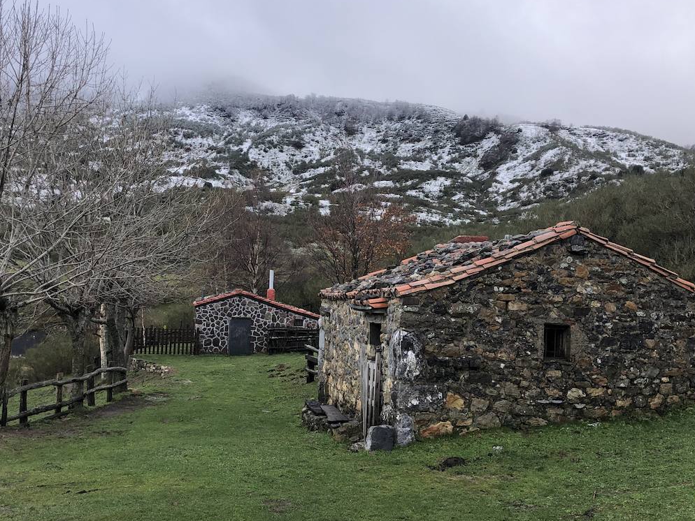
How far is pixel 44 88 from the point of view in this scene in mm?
11144

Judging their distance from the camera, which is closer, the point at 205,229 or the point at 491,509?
the point at 491,509

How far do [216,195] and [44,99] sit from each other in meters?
14.5

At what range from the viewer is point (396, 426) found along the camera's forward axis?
9857mm

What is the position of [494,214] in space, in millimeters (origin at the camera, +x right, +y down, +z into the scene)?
(17256, -5391, 71043)

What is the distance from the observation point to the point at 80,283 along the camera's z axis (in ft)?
36.5

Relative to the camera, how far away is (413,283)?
33.1 ft

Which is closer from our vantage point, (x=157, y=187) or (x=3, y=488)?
(x=3, y=488)

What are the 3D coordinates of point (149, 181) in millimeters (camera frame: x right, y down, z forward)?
(-5413, -2145, 15881)

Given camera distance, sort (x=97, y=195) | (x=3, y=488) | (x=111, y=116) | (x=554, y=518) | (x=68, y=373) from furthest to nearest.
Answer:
(x=68, y=373)
(x=111, y=116)
(x=97, y=195)
(x=3, y=488)
(x=554, y=518)

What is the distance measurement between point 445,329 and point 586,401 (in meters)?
2.86

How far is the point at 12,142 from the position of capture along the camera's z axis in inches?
423

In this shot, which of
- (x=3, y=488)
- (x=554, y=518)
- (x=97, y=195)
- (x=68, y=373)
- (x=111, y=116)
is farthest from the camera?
(x=68, y=373)

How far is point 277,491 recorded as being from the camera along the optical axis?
8.06m

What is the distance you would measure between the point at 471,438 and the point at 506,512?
2706 mm

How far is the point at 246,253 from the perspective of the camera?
38.4 m

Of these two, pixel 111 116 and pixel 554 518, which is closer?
pixel 554 518

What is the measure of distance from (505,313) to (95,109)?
35.8ft

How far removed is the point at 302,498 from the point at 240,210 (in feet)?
105

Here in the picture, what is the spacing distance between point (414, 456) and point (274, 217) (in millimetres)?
48150

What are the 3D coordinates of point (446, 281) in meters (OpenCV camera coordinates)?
(1.63, 0.35, 9.95)

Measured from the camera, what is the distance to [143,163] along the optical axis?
1519 cm

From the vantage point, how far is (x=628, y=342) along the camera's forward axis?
10.7 metres
